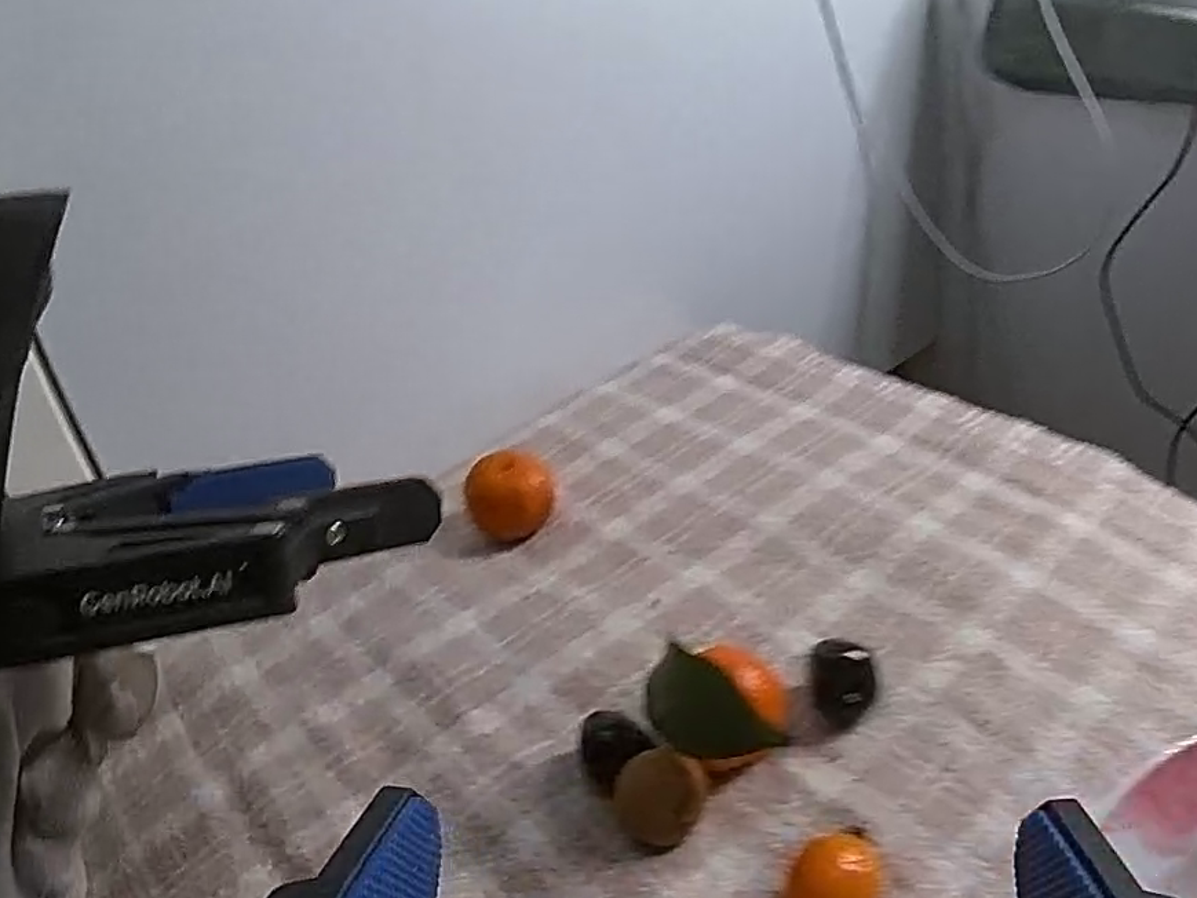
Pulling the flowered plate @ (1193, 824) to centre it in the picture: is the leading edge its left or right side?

Left

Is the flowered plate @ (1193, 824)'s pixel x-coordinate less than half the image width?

No

